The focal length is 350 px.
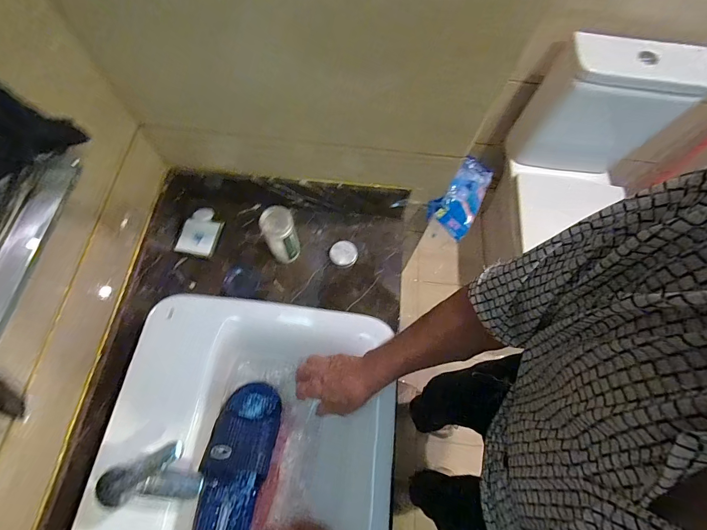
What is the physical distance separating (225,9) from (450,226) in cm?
61.5

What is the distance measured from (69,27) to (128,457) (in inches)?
24.97

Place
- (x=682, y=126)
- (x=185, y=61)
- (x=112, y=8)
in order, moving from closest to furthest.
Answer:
(x=112, y=8), (x=185, y=61), (x=682, y=126)

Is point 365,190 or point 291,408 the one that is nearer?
point 291,408

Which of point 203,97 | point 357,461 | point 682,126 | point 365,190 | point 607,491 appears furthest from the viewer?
point 682,126

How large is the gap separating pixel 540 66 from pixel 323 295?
1.02 metres

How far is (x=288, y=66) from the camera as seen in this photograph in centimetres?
49.4

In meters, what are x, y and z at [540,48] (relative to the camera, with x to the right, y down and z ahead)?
(0.553, -0.644, 1.030)

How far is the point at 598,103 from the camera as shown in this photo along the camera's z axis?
113.1 cm

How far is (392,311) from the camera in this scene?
767 millimetres

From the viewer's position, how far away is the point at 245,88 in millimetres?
534

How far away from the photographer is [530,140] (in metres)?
1.29

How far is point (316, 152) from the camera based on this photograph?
657mm

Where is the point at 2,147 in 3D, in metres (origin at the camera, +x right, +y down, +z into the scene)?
(-0.346, -0.116, 0.330)

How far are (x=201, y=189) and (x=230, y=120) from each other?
0.23 m

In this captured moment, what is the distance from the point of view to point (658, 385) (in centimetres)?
23.0

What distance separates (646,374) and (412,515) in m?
1.25

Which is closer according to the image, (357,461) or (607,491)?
(607,491)

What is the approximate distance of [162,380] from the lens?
0.61 m

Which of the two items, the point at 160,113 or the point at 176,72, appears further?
the point at 160,113

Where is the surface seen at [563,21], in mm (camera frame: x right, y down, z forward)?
(573, -667, 949)

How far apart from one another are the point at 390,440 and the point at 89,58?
0.79 m

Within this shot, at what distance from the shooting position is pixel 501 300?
0.42 meters
